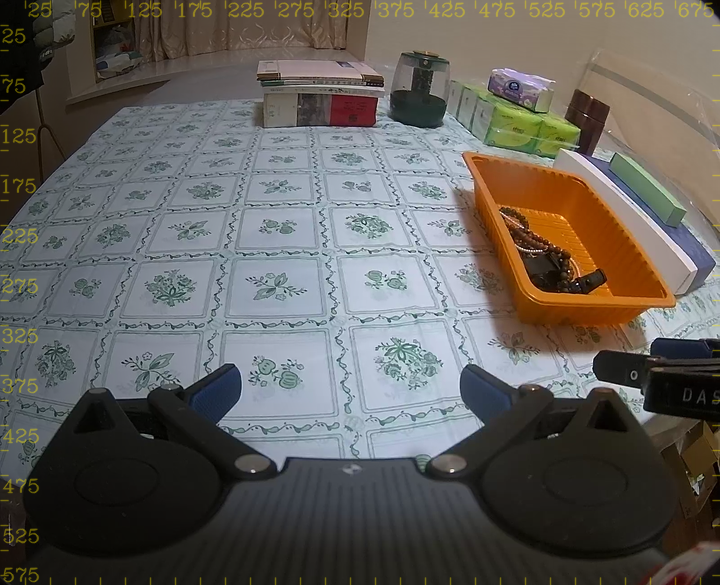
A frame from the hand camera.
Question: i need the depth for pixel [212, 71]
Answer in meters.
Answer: 0.937 m.

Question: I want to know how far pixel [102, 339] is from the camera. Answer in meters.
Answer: 0.220 m.

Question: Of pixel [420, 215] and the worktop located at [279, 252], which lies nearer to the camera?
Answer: The worktop located at [279, 252].

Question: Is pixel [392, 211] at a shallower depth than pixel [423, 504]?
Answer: No.

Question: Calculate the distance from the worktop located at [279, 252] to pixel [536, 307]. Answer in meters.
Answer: 0.239 m.

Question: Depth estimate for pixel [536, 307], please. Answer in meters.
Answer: 0.252 m.

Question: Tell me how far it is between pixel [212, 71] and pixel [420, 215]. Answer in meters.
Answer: 1.042 m.

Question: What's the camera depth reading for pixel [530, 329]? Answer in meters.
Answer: 0.277 m.

